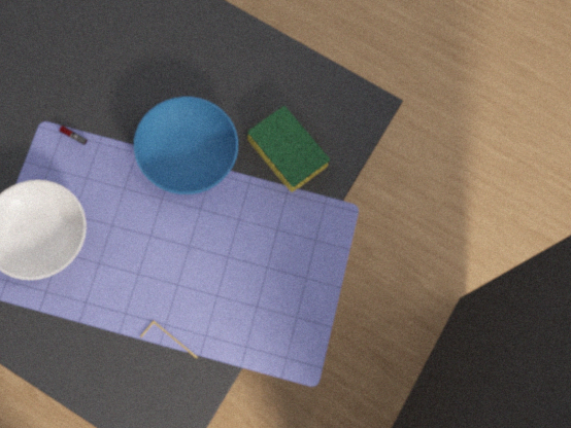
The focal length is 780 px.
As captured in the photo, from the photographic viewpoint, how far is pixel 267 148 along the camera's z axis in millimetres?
1136

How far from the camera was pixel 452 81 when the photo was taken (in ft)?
6.868

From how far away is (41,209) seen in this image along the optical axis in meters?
1.109

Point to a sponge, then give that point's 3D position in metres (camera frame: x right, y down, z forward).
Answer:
(288, 148), at (0.004, -0.096, 1.139)

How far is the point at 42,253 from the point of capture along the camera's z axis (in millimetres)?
1092

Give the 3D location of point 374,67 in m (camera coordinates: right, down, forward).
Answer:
(0.239, -0.395, 2.085)

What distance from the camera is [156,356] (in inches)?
42.21

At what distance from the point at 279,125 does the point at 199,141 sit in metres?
0.123

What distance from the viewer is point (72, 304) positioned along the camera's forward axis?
3.545 feet

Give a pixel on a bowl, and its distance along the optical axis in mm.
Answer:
[33, 229], 1100 mm

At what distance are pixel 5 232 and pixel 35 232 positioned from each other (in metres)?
0.041

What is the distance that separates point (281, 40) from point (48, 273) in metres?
0.505

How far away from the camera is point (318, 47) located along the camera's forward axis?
2087 millimetres

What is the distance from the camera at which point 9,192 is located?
3.558ft

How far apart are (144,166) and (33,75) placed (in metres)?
0.237

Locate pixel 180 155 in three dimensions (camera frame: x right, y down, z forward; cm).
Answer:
(-15.6, -8.7, 115.0)
